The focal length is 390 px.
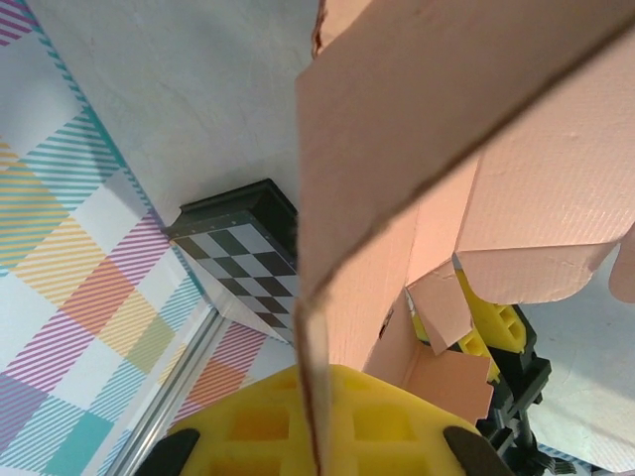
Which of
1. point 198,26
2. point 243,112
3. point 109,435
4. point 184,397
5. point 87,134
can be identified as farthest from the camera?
point 184,397

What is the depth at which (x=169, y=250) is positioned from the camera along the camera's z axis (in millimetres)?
649

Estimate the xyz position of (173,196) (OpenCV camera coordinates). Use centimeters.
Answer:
(-17.5, -5.3, 48.8)

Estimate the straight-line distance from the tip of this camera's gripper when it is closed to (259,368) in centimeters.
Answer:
73.6

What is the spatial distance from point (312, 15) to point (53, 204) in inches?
14.71

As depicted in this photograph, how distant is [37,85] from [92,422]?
49.6 cm

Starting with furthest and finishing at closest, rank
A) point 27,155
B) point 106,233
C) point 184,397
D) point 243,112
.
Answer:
point 184,397 > point 106,233 > point 27,155 > point 243,112

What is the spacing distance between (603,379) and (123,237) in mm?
607

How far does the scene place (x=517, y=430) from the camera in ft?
0.805

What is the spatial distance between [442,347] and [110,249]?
473mm

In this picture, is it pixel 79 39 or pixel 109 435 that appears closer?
pixel 79 39

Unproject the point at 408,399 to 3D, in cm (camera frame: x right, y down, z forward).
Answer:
(1.8, 3.0, 7.2)

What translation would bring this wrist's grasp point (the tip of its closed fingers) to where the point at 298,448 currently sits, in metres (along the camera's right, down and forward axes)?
(-0.004, -0.003, -0.034)

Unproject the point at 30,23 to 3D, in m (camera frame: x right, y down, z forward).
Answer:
(-0.267, -0.204, 0.365)

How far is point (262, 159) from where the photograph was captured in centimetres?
35.8

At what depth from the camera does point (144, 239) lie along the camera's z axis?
59.0 cm

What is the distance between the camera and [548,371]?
0.254 metres

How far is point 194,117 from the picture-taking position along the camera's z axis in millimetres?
352

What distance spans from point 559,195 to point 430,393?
0.131 metres

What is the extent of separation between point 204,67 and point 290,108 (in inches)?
2.96

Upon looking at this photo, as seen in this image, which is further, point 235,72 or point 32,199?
point 32,199

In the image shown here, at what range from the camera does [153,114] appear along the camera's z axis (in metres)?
0.375

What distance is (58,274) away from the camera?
473 mm

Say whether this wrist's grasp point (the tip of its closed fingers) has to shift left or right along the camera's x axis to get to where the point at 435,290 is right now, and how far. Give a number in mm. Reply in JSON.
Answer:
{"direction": "right", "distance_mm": 68}

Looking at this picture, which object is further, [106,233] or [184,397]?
[184,397]

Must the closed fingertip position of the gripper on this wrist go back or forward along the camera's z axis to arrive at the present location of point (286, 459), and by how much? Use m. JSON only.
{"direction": "back", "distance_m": 0.037}

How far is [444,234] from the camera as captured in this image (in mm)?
199
